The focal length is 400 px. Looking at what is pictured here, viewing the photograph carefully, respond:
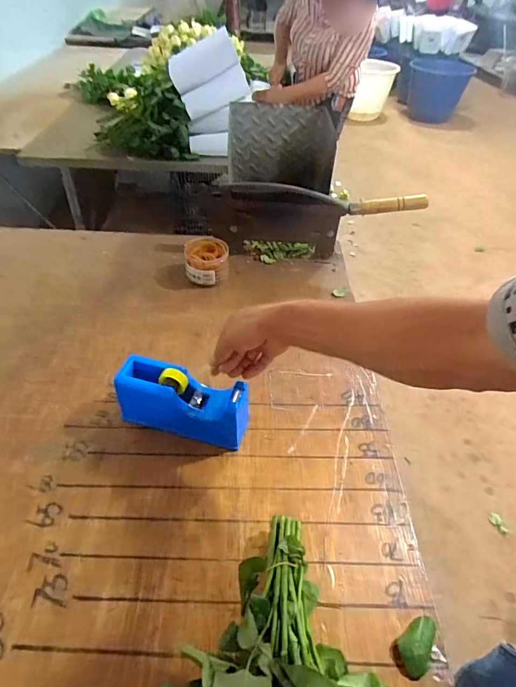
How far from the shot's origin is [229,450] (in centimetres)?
61.5

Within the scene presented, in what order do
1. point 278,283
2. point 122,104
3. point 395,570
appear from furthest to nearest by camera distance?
point 122,104
point 278,283
point 395,570

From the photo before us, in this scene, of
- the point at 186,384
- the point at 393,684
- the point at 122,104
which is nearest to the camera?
the point at 393,684

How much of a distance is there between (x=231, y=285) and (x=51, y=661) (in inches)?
26.32

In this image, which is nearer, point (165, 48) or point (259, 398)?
point (259, 398)

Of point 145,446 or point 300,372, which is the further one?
point 300,372

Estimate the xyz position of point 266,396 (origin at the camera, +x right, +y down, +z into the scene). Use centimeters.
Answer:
(1.5, 9.0, 68.6)

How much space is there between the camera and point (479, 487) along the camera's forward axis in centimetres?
133.3

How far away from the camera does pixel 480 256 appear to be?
2257 mm

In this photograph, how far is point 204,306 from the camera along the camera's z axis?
83.6cm

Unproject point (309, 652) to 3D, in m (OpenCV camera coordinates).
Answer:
(0.050, 0.306, 0.398)

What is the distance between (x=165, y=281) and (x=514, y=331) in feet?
2.420

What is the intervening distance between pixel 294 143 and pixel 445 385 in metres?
0.926

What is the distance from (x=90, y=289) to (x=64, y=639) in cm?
61.3

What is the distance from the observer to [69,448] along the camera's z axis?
23.71 inches

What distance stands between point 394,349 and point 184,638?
0.391 metres

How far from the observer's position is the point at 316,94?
1.661 m

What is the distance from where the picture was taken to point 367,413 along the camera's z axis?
67.2 centimetres

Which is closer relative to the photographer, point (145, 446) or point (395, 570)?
point (395, 570)

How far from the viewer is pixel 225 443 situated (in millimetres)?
614

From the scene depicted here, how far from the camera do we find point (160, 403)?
1.941ft

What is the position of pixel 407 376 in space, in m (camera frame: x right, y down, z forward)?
(0.152, 0.033, 0.409)

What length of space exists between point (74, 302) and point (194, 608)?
59.8 cm
